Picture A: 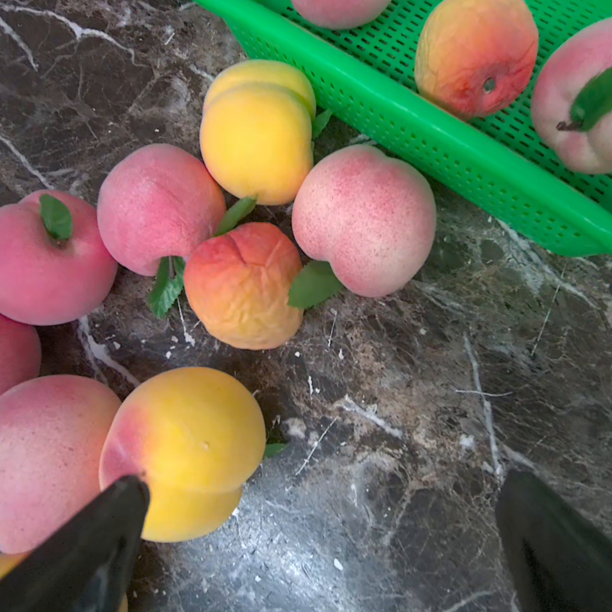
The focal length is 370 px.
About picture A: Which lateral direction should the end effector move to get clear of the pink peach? right
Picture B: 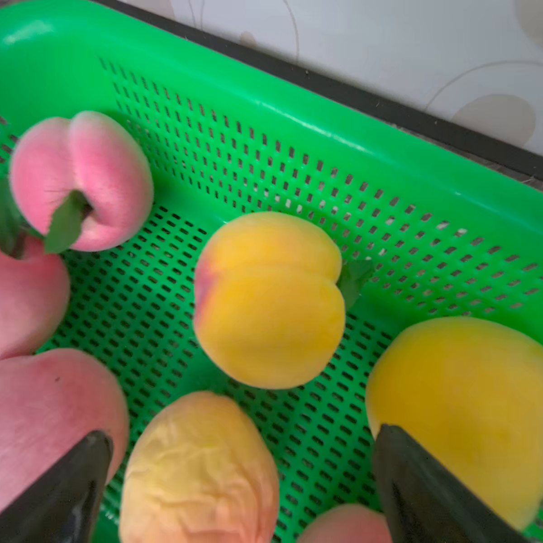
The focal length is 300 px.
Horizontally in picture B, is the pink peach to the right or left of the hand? left
